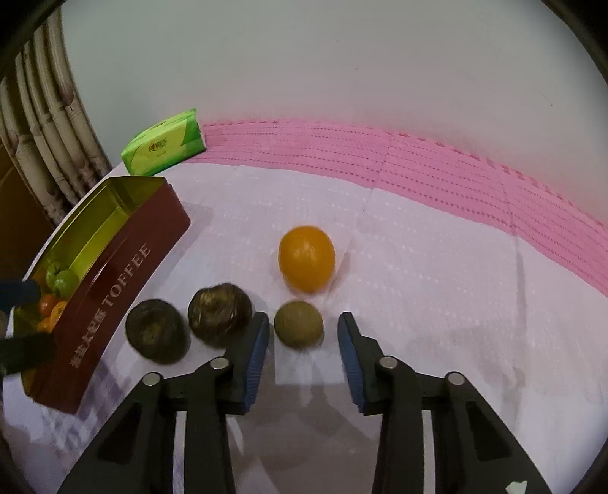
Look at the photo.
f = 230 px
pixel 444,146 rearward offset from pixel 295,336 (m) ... 0.130
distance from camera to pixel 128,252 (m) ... 0.141
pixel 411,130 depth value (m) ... 0.257
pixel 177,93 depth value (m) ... 0.365
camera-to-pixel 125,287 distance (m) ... 0.144
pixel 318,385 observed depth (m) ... 0.107
